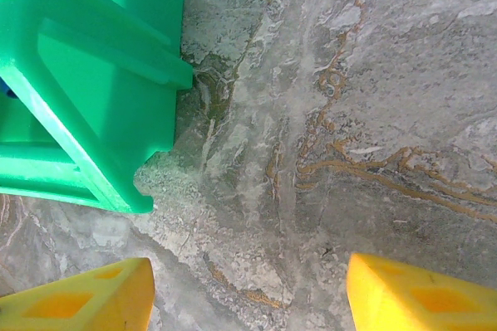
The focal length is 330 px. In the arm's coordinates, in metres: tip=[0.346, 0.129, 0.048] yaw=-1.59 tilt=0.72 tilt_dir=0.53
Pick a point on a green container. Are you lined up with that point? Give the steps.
Green container: pixel (89, 73)
Going straight down, the gripper lands at: (285, 254)
Error right in the image ≈ -0.039 m
Error up in the image ≈ 0.058 m
Image right, in the arm's axes = (cos(yaw), sin(yaw)) = (cos(-1.59), sin(-1.59)) = (-0.019, -1.000)
Image up, in the arm's axes = (-sin(yaw), cos(yaw)) = (1.000, -0.019)
Move = error right × image right + error up × image up = -0.039 × (-0.019, -1.000) + 0.058 × (1.000, -0.019) = (0.059, 0.038) m
Goal = tip + move = (0.346, 0.129) + (0.059, 0.038) = (0.405, 0.167) m
Length of the move = √(0.059² + 0.038²) = 0.070 m
Lined up (within 0.02 m)? 0.070 ≥ 0.02, so no
